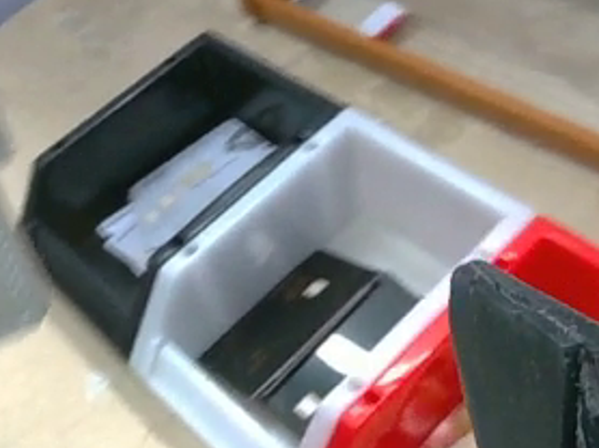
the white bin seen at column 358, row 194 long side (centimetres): 18.4
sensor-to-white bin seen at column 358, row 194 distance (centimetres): 50.0
